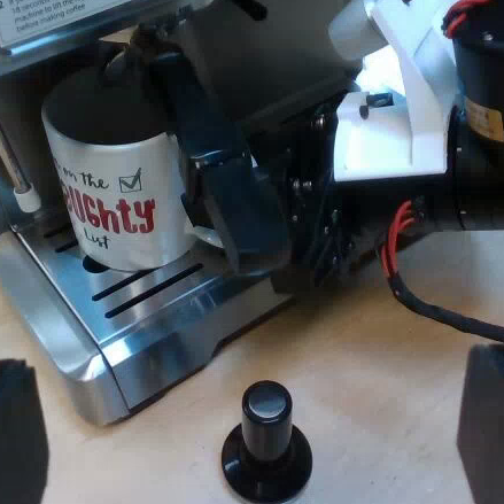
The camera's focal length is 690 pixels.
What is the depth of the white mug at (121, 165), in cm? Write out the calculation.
True size ≈ 11.5 cm
Endpoints: (93, 66), (150, 267)
Apparent size = √((150 − 93)² + (267 − 66)²) = 209 px
Distance = focal length × true size ÷ apparent size = 690 × 11.5 ÷ 209 = 38.0 cm
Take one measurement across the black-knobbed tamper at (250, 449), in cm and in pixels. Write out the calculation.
True size ≈ 4.5 cm
Endpoints: (222, 460), (298, 431)
Apparent size = √((298 − 222)² + (460 − 431)²) = 81 px
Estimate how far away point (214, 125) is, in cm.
27.0
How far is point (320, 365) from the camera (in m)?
0.428
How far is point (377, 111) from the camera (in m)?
0.321
